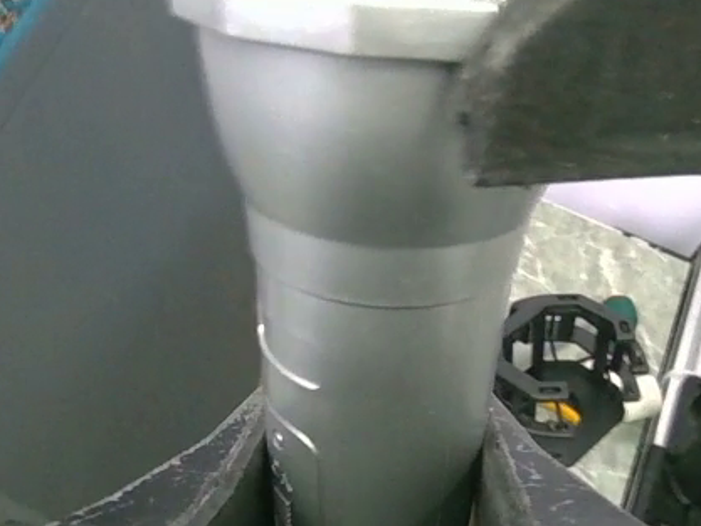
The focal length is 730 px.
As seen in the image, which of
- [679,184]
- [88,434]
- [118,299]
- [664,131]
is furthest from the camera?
[679,184]

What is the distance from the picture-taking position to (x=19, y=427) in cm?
34.2

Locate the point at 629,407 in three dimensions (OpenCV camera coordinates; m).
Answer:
(0.229, 0.119, 0.572)

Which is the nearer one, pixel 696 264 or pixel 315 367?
pixel 315 367

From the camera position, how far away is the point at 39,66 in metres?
0.387

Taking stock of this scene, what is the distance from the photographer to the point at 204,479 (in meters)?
0.093

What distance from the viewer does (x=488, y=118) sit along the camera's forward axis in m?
0.061

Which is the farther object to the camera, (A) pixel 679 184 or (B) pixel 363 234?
(A) pixel 679 184

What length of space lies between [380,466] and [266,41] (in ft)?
0.188

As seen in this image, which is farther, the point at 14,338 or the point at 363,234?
the point at 14,338

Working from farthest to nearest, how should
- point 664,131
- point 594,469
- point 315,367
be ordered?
point 594,469
point 315,367
point 664,131

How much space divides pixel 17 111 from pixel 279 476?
0.317 m

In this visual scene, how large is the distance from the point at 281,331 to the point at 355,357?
0.038 feet

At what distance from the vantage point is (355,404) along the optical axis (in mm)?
95

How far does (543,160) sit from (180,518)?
0.055m

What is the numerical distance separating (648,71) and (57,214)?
1.195 ft

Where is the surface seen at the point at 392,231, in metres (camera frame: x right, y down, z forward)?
(0.005, -0.004, 0.082)

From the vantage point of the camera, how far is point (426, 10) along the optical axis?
0.070 metres

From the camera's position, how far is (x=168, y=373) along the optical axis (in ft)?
1.498

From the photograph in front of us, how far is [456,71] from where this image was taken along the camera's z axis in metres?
0.073

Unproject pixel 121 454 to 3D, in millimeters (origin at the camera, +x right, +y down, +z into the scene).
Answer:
(-125, 106, 404)

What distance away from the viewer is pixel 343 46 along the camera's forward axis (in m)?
0.071

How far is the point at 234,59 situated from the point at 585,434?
1.151 feet
